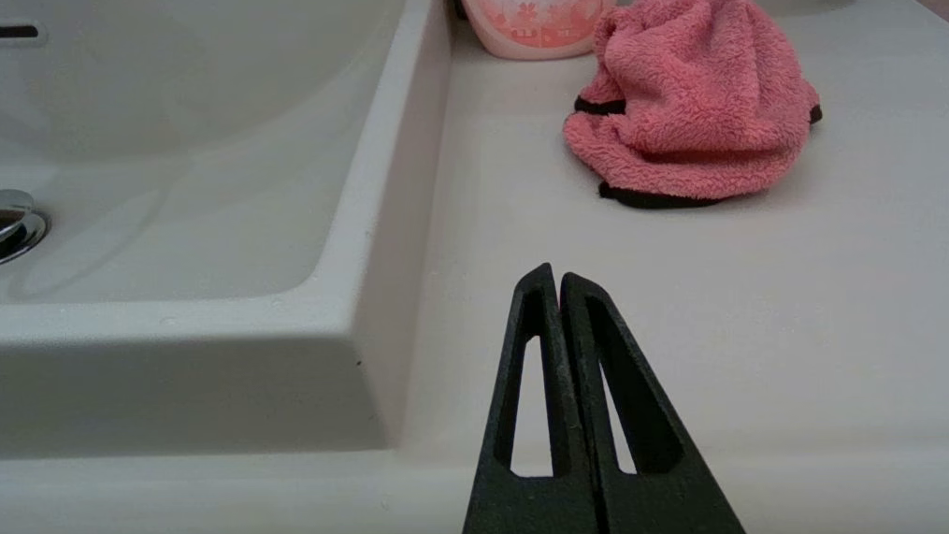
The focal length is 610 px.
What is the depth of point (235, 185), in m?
0.392
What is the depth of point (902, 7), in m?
0.452
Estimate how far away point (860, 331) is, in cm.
24.0
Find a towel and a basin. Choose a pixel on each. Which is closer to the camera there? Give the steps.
Towel: at (695, 95), depth: about 28.0 cm
Basin: at (199, 162), depth: about 42.1 cm
Depths: 28.0 < 42.1
Closer: towel
